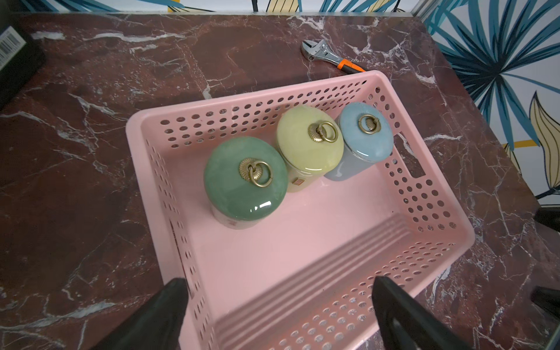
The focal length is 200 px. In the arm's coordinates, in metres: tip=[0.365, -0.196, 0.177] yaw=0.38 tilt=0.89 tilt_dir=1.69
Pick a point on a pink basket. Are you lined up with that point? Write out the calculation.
Pink basket: pixel (273, 257)
Where the gripper would land if it went straight down: (239, 268)
Error right in the picture ≈ 0.041 m
Error up in the picture ≈ 0.012 m
Picture right, in the arm's axes = (cos(yaw), sin(yaw)) = (cos(0.38), sin(0.38)) = (0.929, 0.371)
Picture up, in the arm's axes = (-sin(yaw), cos(yaw)) = (-0.371, 0.929)
Move = error right × picture right + error up × picture up = 0.041 × (0.929, 0.371) + 0.012 × (-0.371, 0.929) = (0.034, 0.026) m
Goal = tip + move = (0.365, -0.196) + (0.034, 0.026) = (0.399, -0.170) m
Length of the move = √(0.034² + 0.026²) = 0.043 m
Lined up (within 0.02 m)? 0.043 ≥ 0.02, so no
